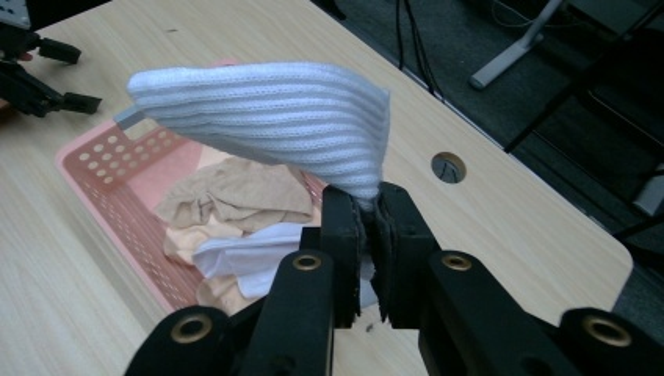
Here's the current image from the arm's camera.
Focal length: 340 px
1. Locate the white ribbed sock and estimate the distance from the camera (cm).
<274, 118>, 8.8 cm
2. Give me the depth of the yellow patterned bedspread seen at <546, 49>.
not in frame
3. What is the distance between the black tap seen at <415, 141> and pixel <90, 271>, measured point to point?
no black tap in this image
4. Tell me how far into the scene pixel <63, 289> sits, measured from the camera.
approx. 34.2 cm
